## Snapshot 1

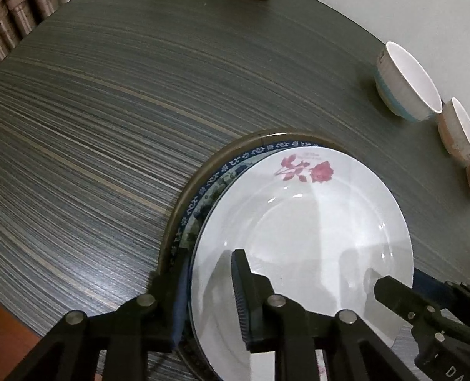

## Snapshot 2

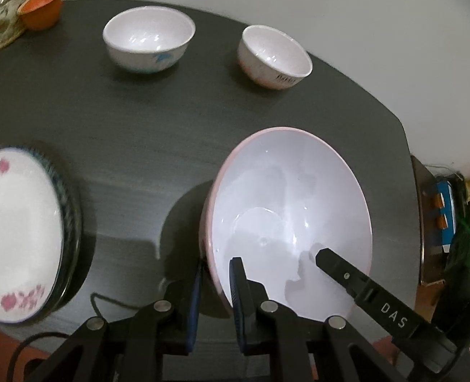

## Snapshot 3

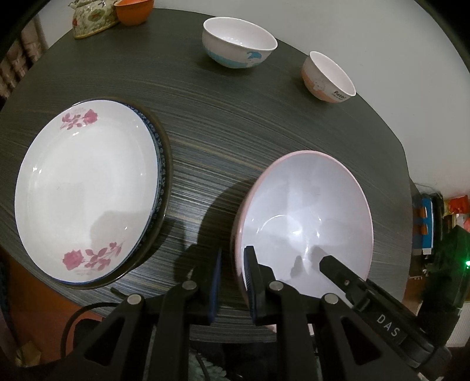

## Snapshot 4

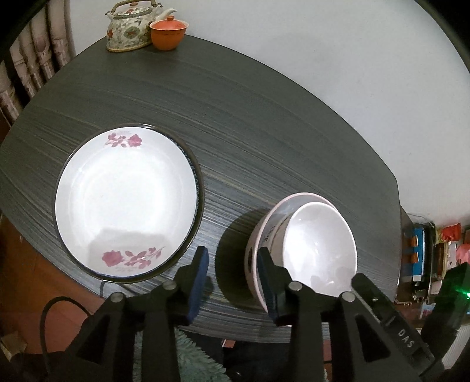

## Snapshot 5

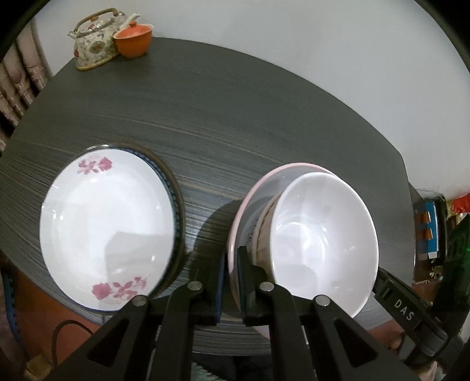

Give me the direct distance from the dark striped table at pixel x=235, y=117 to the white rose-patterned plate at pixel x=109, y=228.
It's about 23.6 cm.

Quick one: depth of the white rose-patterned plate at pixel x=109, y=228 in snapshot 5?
16.6 cm from the camera.

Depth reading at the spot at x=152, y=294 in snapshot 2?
19.2 cm, roughly.

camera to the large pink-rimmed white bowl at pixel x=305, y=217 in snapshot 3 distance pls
It's about 18.6 cm away.

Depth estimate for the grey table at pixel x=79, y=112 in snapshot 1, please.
Roughly 14.8 cm from the viewpoint.

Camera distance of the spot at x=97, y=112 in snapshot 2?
Around 21.2 cm.

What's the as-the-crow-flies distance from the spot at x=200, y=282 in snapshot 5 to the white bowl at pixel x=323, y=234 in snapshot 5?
About 13.4 cm apart.

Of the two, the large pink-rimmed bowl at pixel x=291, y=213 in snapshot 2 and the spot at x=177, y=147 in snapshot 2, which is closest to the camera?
The large pink-rimmed bowl at pixel x=291, y=213 in snapshot 2, I think.

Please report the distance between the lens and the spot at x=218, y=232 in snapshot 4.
Roughly 22.9 cm from the viewpoint.

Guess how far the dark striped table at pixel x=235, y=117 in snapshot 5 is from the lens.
I'd estimate 26.3 cm.

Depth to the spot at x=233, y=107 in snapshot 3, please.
Estimated at 21.1 cm.

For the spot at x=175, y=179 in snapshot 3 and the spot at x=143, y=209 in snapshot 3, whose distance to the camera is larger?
The spot at x=175, y=179 in snapshot 3 is the farther one.

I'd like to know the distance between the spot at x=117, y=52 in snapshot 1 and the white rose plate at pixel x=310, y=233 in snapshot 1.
About 22.5 cm, straight-line.

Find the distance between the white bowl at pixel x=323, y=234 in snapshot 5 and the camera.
16.2 cm, roughly.

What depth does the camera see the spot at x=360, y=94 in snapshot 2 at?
About 45.1 cm.

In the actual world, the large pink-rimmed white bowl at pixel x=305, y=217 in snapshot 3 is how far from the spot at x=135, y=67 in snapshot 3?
Around 30.2 cm.

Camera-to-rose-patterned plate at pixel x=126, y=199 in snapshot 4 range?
Around 18.9 cm.

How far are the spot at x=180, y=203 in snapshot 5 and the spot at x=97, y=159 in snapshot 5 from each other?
About 11.7 cm.

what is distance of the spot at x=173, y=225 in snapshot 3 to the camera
I'd estimate 16.6 cm.

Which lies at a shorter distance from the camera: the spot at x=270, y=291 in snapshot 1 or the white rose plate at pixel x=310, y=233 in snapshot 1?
It's the spot at x=270, y=291 in snapshot 1.

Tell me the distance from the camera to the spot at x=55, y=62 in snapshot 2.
The depth is 19.9 cm.

